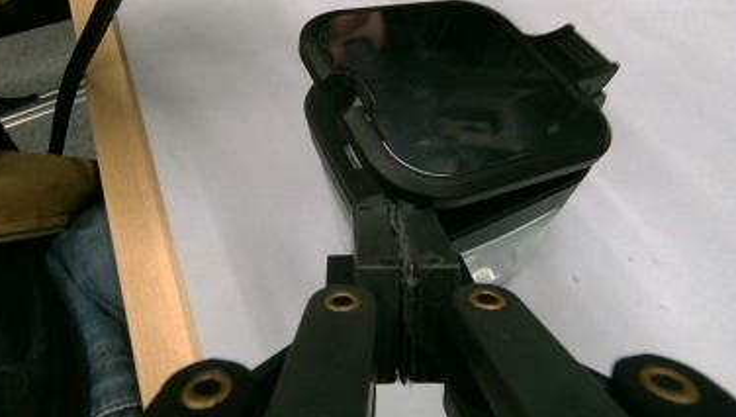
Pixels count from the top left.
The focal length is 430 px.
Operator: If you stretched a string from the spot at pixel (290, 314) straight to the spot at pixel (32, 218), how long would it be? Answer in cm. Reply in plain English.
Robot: Looks like 21.6 centimeters.
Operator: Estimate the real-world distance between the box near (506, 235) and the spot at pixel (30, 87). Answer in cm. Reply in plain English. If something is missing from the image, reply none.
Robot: It comes to 113.3 centimeters.
